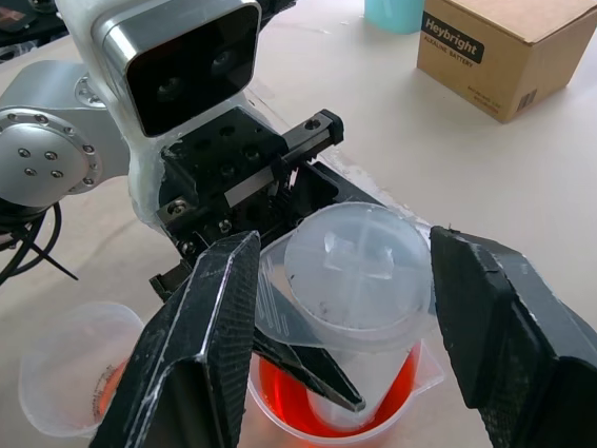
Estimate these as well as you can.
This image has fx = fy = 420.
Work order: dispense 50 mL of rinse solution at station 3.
Quick one: the spot at column 357, row 283 or the point at column 175, row 163, which is farther out from the camera? The point at column 175, row 163.
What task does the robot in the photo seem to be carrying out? It seems to be handling a clear plastic container over a beaker of red liquid.
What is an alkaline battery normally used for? It is normally used to power portable electronic devices.
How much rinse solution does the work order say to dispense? The work order says to dispense 50 mL of rinse solution.
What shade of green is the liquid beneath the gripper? It isn't green; it's orange-red.
